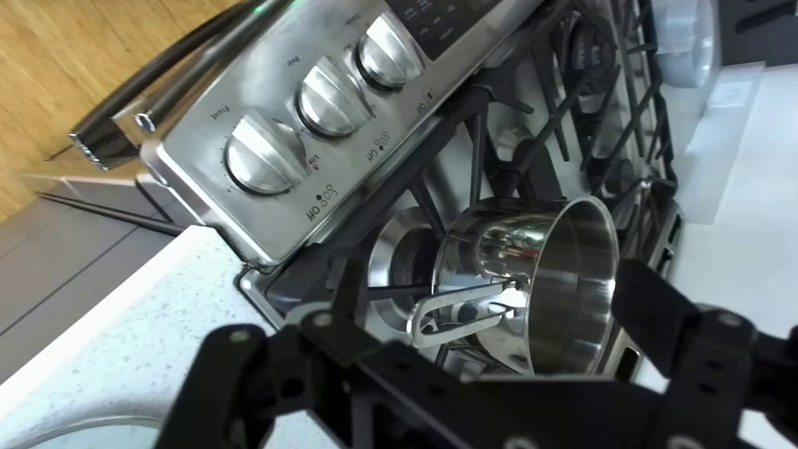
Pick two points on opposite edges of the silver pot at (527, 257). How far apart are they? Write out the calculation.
Physical span ≈ 13.0 cm
Opposite edges: (505, 364), (522, 203)
Apparent span = √((522 - 505)² + (364 - 203)²) = 162 px
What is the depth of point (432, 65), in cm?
40.9
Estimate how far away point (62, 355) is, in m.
0.256
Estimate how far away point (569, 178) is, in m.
0.660
